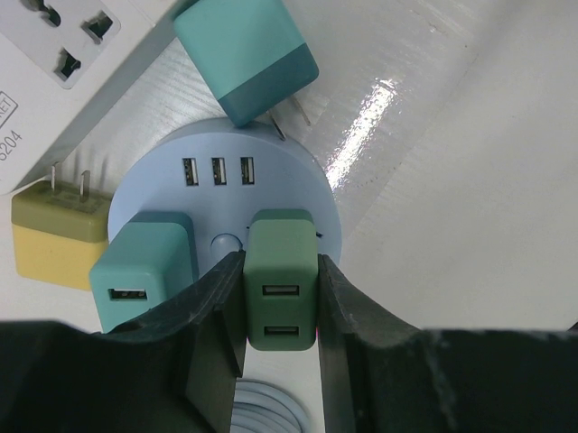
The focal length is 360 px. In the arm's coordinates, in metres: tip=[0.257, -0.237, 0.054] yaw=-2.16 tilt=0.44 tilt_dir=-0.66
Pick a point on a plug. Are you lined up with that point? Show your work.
Plug: at (282, 266)
Spot straight below the gripper: (282, 258)
Offset right in the image ≈ 0.001 m
Offset up in the image ≈ 0.014 m (measured parallel to the ground, though from here the point appears below the landing spot)
Image right, in the arm's axes = (cos(yaw), sin(yaw)) = (cos(-2.16), sin(-2.16)) = (-0.556, -0.831)
Image up, in the arm's axes = (-sin(yaw), cos(yaw)) = (0.831, -0.556)
Move = offset right × image right + offset up × image up = 0.001 × (-0.556, -0.831) + 0.014 × (0.831, -0.556) = (0.011, -0.009) m
New position = tip + move = (0.257, -0.237) + (0.011, -0.009) = (0.268, -0.246) m
Length of the move = √(0.011² + (-0.009)²) = 0.014 m
Lined up (within 0.02 m)? 0.014 < 0.02, so yes
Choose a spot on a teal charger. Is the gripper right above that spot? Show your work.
Teal charger: at (147, 265)
Spot straight below the gripper: (282, 258)
Offset right in the image ≈ -0.047 m
Offset up in the image ≈ 0.011 m
Image right, in the arm's axes = (cos(yaw), sin(yaw)) = (cos(-2.16), sin(-2.16)) = (-0.556, -0.831)
Image up, in the arm's axes = (-sin(yaw), cos(yaw)) = (0.831, -0.556)
Move = offset right × image right + offset up × image up = -0.047 × (-0.556, -0.831) + 0.011 × (0.831, -0.556) = (0.035, 0.033) m
New position = tip + move = (0.257, -0.237) + (0.035, 0.033) = (0.292, -0.204) m
Length of the move = √(0.035² + 0.033²) = 0.048 m
Lined up (within 0.02 m)? 0.048 ≥ 0.02, so no
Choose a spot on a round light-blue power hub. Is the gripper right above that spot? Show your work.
Round light-blue power hub: at (215, 171)
Spot straight below the gripper: (282, 258)
Offset right in the image ≈ -0.027 m
Offset up in the image ≈ 0.034 m
Image right, in the arm's axes = (cos(yaw), sin(yaw)) = (cos(-2.16), sin(-2.16)) = (-0.556, -0.831)
Image up, in the arm's axes = (-sin(yaw), cos(yaw)) = (0.831, -0.556)
Move = offset right × image right + offset up × image up = -0.027 × (-0.556, -0.831) + 0.034 × (0.831, -0.556) = (0.043, 0.004) m
New position = tip + move = (0.257, -0.237) + (0.043, 0.004) = (0.300, -0.233) m
Length of the move = √(0.043² + 0.004²) = 0.043 m
Lined up (within 0.02 m)? 0.043 ≥ 0.02, so no
